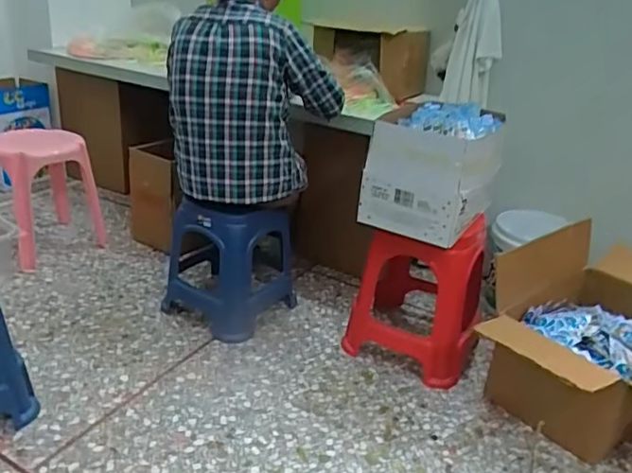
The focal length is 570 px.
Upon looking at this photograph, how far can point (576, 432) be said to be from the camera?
1.507 metres

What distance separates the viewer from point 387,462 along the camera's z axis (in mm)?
1401

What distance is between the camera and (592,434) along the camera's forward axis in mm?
1478

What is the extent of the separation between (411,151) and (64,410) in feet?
3.654

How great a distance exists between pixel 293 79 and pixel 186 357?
88.3 cm

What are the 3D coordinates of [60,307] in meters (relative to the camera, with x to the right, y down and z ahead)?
(-0.852, 0.238, 1.892)

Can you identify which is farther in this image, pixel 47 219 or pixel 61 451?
pixel 47 219

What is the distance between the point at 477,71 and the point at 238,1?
0.814 meters

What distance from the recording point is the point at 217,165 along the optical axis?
5.293 feet

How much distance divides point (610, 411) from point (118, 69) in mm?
2142

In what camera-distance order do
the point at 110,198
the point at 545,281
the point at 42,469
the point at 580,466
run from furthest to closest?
the point at 110,198
the point at 545,281
the point at 580,466
the point at 42,469

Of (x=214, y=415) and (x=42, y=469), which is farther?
(x=214, y=415)

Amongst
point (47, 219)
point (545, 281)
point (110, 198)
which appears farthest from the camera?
point (110, 198)

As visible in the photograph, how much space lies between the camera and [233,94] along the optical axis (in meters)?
1.505

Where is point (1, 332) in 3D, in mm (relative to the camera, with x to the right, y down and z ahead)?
(-784, 239, 1416)

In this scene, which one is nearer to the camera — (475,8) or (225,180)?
(225,180)

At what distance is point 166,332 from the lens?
1.796 meters

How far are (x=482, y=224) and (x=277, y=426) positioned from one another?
83.0 cm

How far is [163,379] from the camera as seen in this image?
63.24 inches

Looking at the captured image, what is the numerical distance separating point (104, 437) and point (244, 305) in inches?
26.62

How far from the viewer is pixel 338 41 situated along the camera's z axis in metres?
2.043

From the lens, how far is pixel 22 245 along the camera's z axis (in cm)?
216.8

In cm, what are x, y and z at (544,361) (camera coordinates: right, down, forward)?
(52.6, 28.9, 130.8)
